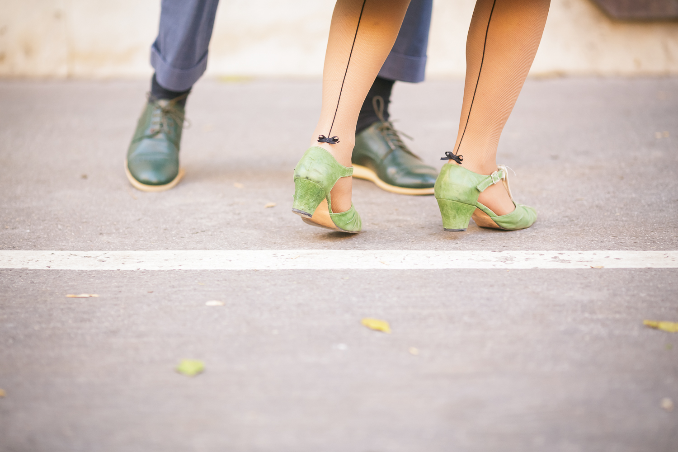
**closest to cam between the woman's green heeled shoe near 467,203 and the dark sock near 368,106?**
The woman's green heeled shoe

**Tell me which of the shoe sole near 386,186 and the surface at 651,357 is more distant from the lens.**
The shoe sole near 386,186

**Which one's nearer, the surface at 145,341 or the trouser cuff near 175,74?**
The surface at 145,341

